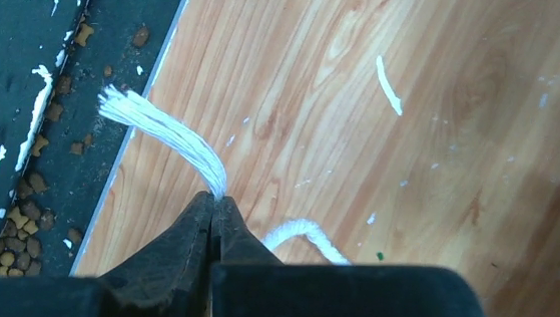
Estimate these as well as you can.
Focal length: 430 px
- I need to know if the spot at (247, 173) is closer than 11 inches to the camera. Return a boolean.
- True
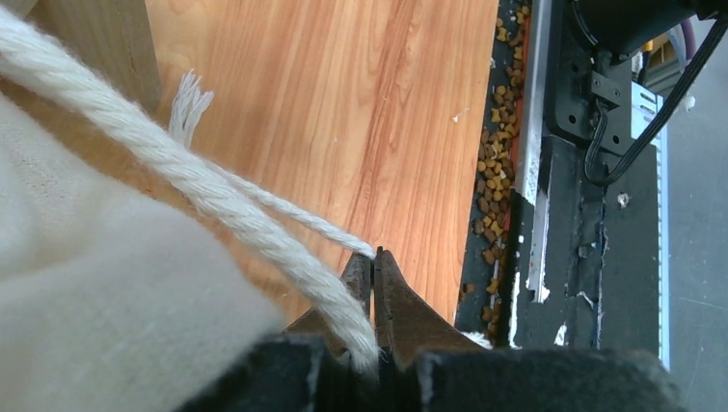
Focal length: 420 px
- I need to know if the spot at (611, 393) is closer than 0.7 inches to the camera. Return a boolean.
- False
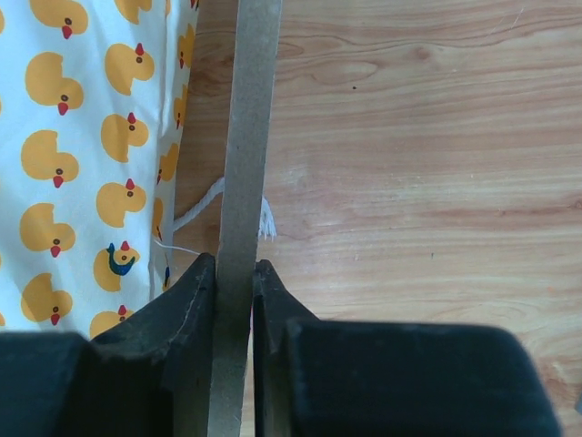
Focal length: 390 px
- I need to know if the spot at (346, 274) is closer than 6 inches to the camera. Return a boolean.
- False
